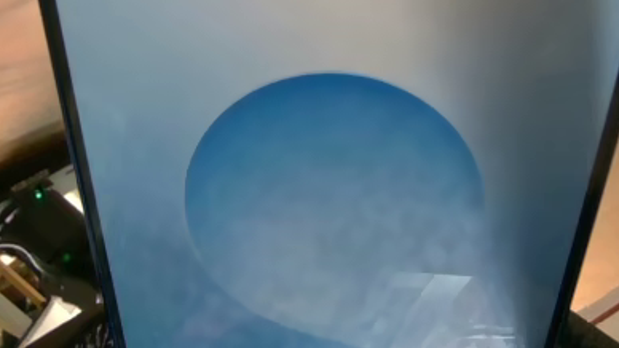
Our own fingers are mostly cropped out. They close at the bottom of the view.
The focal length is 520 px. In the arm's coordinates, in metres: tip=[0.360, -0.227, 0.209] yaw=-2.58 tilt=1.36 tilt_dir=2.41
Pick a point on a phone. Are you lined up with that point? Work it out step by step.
Phone: at (348, 31)
Going straight down, the gripper lands at: (330, 333)
Gap right in the image ≈ 0.042 m
Gap up in the image ≈ 0.021 m
Image right, in the arm's axes = (cos(yaw), sin(yaw)) = (cos(-2.58), sin(-2.58)) = (-0.846, -0.533)
Image up, in the arm's axes = (-sin(yaw), cos(yaw)) = (0.533, -0.846)
Move = gap right × image right + gap up × image up = 0.042 × (-0.846, -0.533) + 0.021 × (0.533, -0.846) = (-0.024, -0.040) m
Goal = tip + move = (0.360, -0.227) + (-0.024, -0.040) = (0.336, -0.267) m
Length of the move = √((-0.024)² + (-0.040)²) = 0.047 m
Lined up (within 0.02 m)? 0.047 ≥ 0.02, so no
